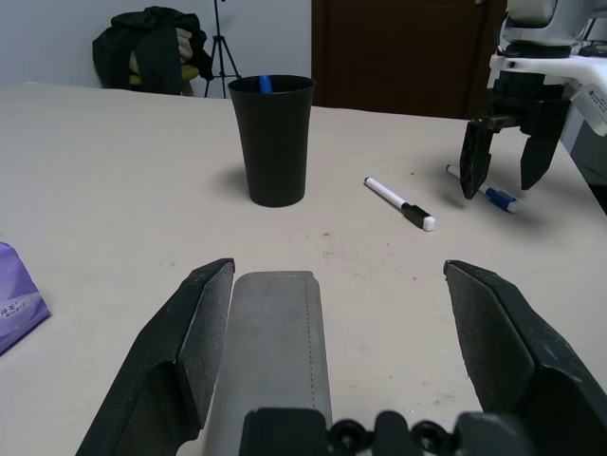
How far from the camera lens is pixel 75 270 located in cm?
29.8

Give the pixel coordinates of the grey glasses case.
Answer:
[274,352]

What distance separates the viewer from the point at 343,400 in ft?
0.658

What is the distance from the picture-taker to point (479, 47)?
1908mm

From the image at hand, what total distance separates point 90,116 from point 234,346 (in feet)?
2.161

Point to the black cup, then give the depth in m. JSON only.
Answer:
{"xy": [274, 138], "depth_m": 0.335}

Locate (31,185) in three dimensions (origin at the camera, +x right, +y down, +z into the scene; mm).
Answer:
(-319, -53, 431)

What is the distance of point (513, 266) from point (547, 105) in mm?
133

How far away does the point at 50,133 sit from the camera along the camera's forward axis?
59.5 cm

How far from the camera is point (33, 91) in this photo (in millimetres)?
869

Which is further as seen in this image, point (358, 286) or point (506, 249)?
point (506, 249)

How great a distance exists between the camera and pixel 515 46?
1.019 ft

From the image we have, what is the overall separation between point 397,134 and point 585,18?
29.2 centimetres

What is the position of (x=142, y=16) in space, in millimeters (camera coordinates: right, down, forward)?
(-669, -890, 1522)

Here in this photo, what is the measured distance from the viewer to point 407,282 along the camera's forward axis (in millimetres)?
281

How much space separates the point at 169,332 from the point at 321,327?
0.494 feet

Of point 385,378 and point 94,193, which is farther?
point 94,193

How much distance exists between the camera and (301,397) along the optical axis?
175mm

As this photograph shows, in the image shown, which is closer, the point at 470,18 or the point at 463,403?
the point at 463,403
